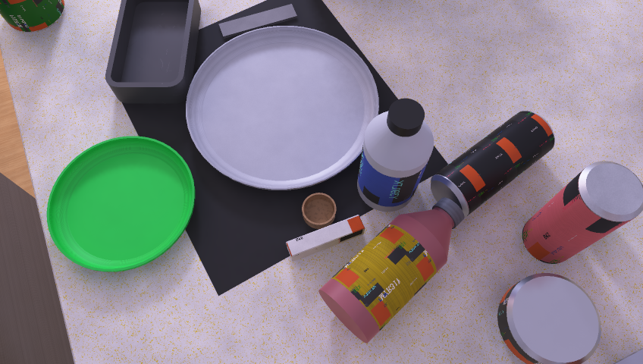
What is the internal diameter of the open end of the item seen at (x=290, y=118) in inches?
8.5
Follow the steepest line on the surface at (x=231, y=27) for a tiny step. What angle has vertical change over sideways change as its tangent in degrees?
0
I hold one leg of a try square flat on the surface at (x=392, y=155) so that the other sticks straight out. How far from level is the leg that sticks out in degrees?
33
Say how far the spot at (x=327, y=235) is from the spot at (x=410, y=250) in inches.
3.6
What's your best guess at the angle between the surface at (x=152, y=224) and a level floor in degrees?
0
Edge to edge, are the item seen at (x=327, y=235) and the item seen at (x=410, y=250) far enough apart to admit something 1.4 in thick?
No
